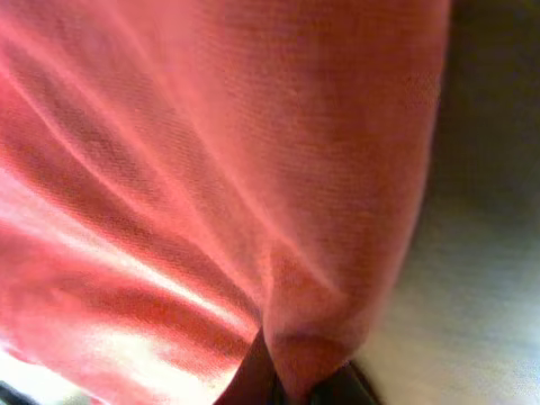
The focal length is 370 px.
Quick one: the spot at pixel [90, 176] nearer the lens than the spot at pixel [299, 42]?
No.
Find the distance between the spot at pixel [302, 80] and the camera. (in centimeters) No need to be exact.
7
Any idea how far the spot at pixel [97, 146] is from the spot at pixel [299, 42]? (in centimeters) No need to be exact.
7
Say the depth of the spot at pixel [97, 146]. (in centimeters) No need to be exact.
10
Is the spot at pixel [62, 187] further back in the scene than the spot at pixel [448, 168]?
Yes.
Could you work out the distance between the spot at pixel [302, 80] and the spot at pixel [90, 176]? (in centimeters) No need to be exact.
8
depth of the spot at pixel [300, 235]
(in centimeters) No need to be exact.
8
